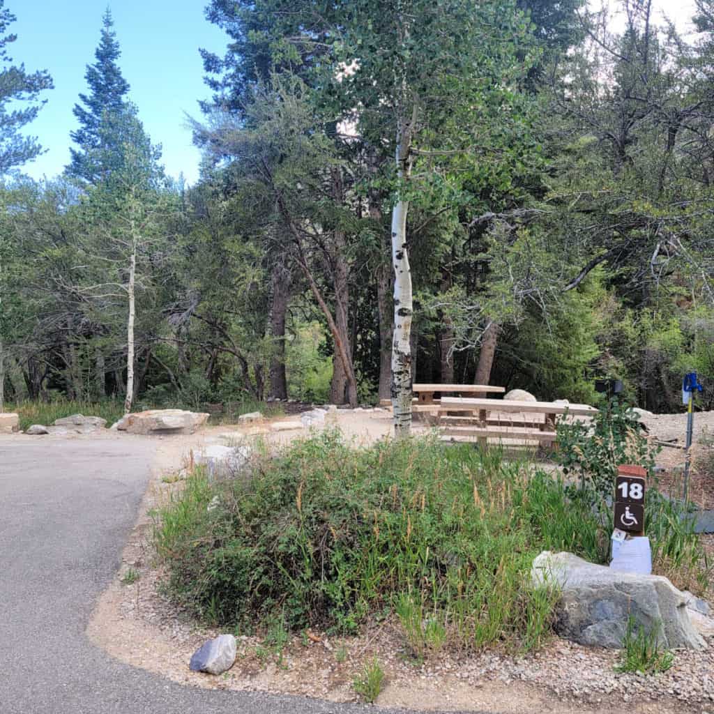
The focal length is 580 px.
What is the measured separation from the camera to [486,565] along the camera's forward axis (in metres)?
3.62

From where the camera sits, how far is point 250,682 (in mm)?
2947

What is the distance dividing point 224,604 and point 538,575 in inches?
75.1

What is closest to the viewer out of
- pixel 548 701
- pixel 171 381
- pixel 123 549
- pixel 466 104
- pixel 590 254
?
pixel 548 701

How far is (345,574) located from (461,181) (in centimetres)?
445

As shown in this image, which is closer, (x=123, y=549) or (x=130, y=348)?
(x=123, y=549)

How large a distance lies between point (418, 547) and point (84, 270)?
46.3 ft

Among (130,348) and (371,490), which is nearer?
(371,490)

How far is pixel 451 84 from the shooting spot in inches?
229

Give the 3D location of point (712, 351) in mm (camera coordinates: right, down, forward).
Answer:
(5467, -91, 8969)

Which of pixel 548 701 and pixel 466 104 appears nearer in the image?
pixel 548 701

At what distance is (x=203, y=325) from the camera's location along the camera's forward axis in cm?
1589

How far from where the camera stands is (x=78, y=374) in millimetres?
17094

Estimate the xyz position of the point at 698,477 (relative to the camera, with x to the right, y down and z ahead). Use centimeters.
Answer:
(383, 136, 655)

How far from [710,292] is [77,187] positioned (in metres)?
17.9

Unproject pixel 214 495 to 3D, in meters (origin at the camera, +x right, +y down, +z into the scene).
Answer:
(-1.20, 1.16, 4.91)

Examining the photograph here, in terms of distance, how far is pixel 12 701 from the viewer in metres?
2.72

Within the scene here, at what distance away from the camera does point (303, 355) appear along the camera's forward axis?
822 inches

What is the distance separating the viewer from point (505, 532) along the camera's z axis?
4.03 metres

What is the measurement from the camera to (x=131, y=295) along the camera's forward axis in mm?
13750

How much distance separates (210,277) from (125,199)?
2.93 metres

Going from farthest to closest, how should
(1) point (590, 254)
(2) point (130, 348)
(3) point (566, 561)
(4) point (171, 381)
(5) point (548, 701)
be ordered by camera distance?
(4) point (171, 381), (2) point (130, 348), (1) point (590, 254), (3) point (566, 561), (5) point (548, 701)

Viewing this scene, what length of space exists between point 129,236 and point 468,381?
1015cm
